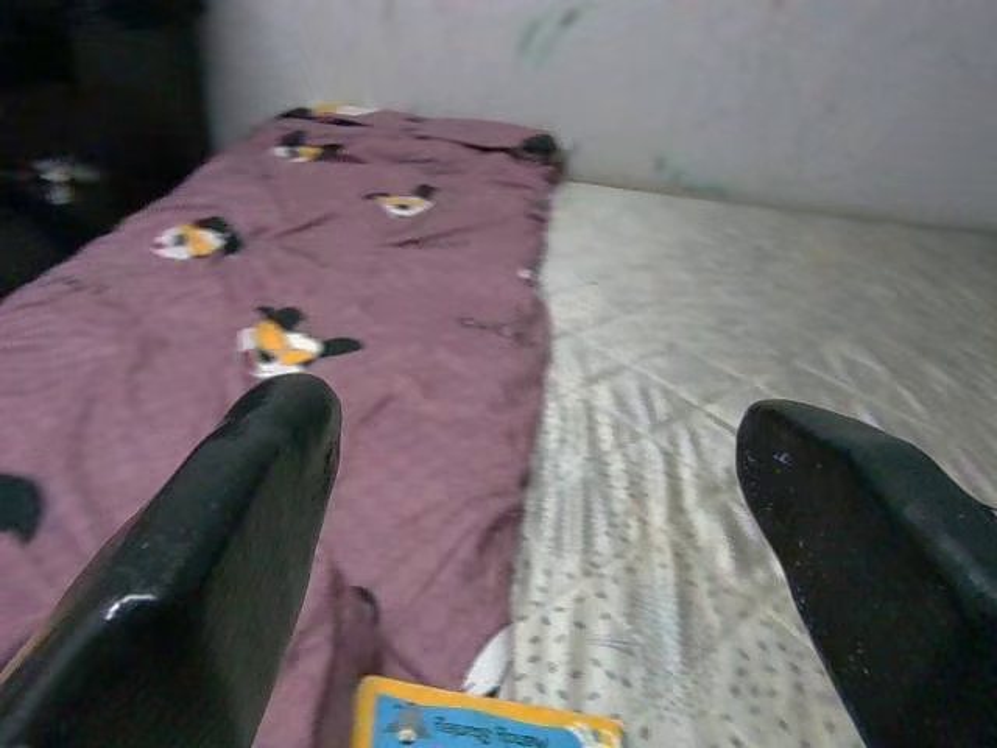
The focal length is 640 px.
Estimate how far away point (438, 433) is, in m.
0.558
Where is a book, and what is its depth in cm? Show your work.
Location: (482, 720)
Edges: (355, 712), (577, 712)
Span in the image = 577 - 355 = 222 px
Physical span ~ 12.9 cm
Distance = focal length * physical span / span in the image = 640 * 12.9 / 222 = 37.2 cm
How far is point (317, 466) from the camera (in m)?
0.090
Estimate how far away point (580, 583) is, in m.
0.468
